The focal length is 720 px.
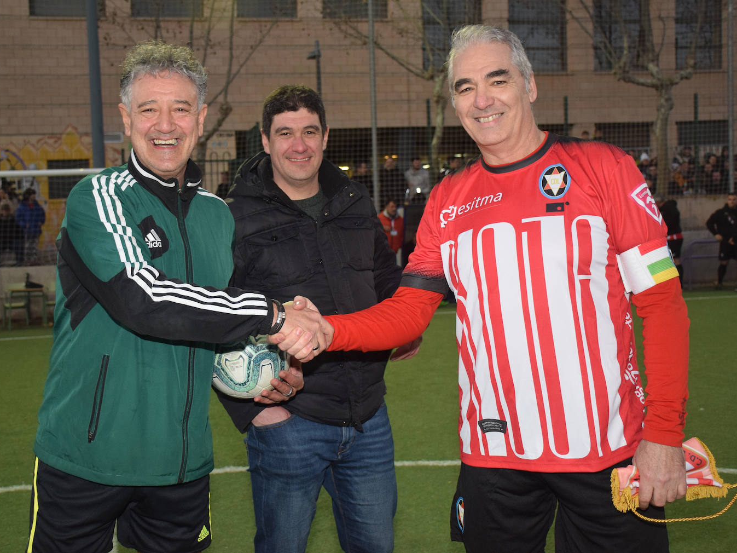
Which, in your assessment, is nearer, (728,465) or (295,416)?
(295,416)

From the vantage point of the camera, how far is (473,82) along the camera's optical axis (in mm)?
2602

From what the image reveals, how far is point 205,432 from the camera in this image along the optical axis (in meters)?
2.76

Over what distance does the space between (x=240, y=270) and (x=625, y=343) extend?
1.63 meters

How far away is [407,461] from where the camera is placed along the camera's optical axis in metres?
5.50

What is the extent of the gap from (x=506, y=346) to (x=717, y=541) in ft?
8.46

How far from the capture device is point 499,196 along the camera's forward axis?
2.55 metres

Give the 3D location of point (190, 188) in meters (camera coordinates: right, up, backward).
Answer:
(-0.70, 0.35, -2.83)

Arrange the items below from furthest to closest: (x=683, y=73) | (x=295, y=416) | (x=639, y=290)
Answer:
(x=683, y=73), (x=295, y=416), (x=639, y=290)

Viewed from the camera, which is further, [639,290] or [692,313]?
[692,313]

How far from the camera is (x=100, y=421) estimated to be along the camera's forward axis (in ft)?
8.14

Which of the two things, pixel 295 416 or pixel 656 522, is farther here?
pixel 295 416

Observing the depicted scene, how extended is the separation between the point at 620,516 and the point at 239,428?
1591 mm

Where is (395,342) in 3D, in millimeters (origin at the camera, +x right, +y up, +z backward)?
(108, -261, -2859)

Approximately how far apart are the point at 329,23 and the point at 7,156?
923 centimetres

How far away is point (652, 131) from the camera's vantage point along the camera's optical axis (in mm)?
20128

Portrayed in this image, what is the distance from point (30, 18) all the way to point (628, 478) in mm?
20448

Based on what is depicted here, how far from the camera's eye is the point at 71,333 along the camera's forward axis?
254cm

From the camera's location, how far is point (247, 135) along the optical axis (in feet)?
62.5

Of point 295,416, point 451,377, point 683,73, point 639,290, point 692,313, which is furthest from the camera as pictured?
point 683,73

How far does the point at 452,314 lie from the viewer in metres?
12.0

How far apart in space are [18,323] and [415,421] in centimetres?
868

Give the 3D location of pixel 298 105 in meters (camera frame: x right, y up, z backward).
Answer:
(-0.33, 0.79, -3.36)
